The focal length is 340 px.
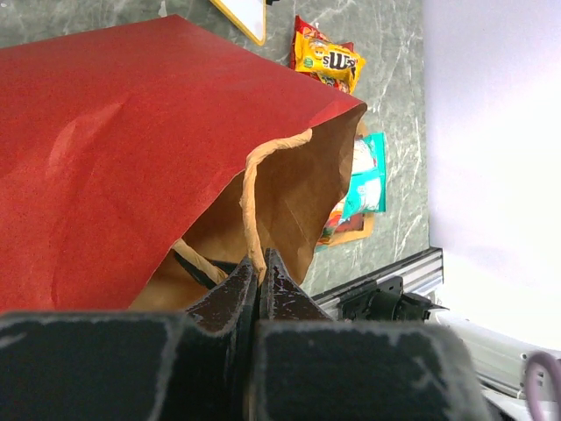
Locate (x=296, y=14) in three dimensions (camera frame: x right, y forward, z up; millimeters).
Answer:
(26, 533, 310)

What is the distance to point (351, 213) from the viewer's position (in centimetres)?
51.2

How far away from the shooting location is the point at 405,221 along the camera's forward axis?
75.6 centimetres

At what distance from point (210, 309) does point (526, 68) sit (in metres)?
0.827

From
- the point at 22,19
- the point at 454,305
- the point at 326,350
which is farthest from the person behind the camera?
the point at 454,305

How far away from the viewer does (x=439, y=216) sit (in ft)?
2.799

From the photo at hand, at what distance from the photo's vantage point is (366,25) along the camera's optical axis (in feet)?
2.103

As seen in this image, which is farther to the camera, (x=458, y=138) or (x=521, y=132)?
(x=458, y=138)

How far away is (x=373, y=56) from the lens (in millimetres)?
659

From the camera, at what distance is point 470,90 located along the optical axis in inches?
29.55

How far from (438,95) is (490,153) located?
0.184 m

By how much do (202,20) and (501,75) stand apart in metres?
0.616

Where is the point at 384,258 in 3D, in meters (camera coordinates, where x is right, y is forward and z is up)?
(0.217, 0.712, -0.094)

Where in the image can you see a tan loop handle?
(250, 200)

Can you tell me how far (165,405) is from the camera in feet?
0.116

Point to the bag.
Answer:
(132, 149)

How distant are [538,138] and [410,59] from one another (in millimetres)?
301

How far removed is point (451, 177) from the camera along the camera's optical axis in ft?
2.666

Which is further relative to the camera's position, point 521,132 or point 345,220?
point 521,132
